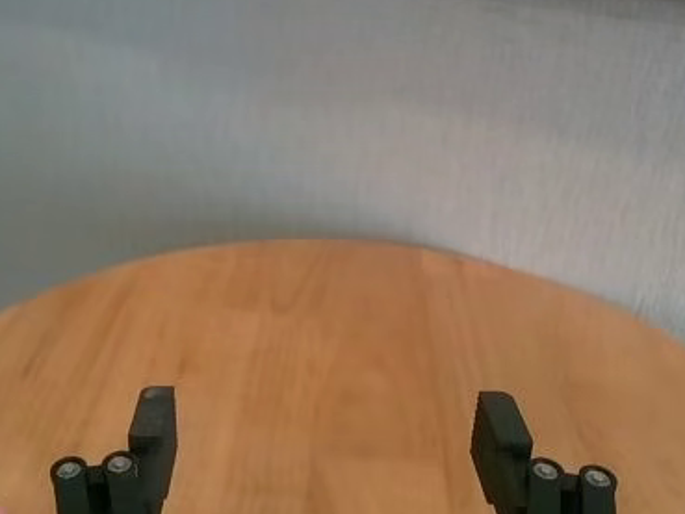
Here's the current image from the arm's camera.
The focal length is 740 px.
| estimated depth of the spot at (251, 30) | 637 mm |
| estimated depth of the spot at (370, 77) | 601 mm |
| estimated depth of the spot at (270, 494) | 402 mm |
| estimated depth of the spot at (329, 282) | 583 mm |
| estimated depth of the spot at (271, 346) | 512 mm |
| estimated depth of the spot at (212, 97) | 694 mm |
